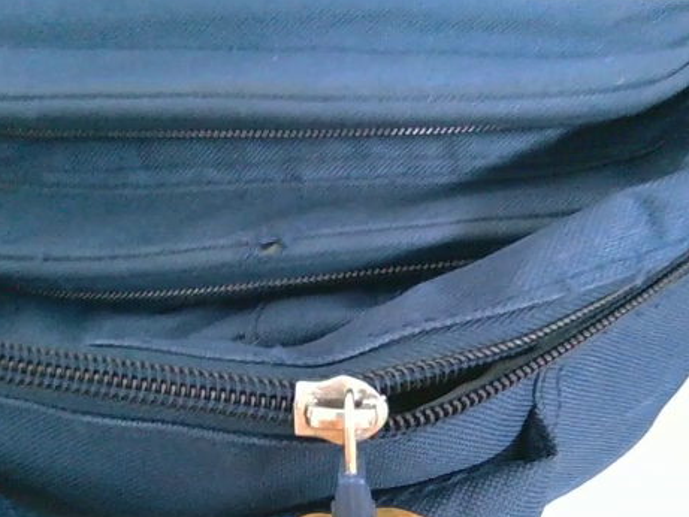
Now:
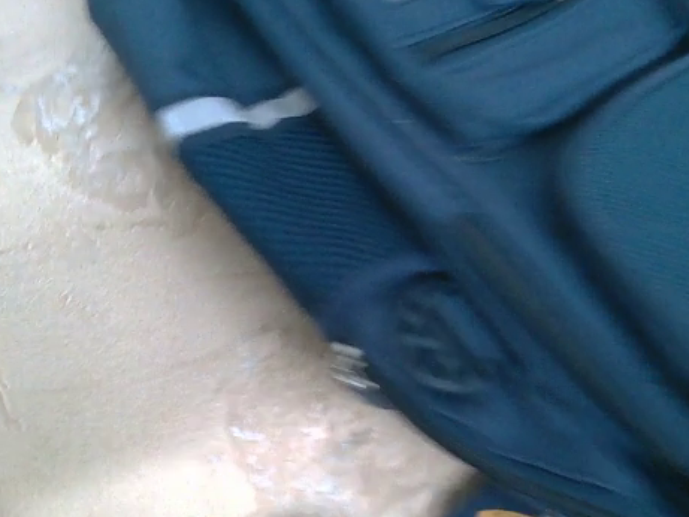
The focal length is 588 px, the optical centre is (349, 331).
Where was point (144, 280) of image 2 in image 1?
out of view
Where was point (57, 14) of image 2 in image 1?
out of view
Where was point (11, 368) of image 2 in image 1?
out of view
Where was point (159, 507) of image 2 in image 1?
out of view
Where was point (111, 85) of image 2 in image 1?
out of view
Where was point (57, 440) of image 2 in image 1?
out of view
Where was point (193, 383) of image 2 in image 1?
out of view
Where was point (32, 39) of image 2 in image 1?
out of view
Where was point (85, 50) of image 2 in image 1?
out of view
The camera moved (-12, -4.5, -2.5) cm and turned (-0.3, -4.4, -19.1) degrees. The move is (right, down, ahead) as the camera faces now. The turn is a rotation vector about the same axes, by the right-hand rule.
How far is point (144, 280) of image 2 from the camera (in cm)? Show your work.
In image 1: out of view, so can't triangulate
Depth by eye ≈ 19.8 cm
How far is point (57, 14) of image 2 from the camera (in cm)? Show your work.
In image 1: out of view, so can't triangulate
Depth by eye ≈ 22.0 cm
